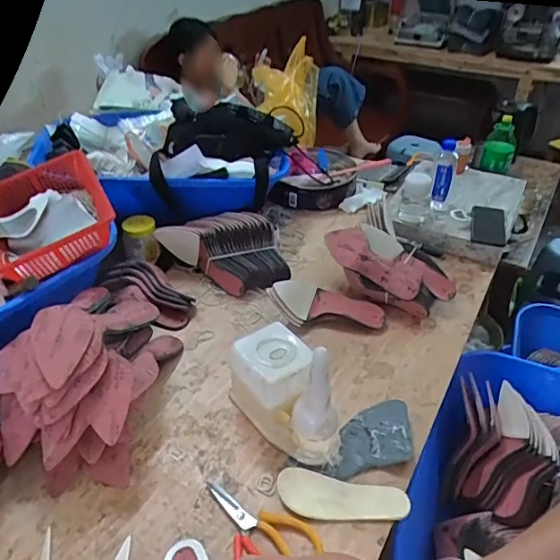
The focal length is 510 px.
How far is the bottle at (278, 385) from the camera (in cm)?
78.6
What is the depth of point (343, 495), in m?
0.71
